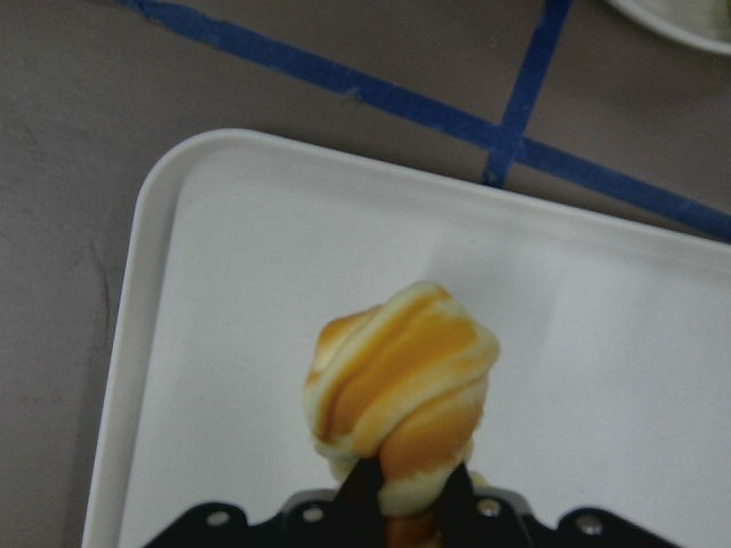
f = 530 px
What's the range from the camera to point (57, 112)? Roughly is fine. 185 mm.
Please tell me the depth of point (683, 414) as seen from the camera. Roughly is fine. 229 mm.
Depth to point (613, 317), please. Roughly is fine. 218 mm.
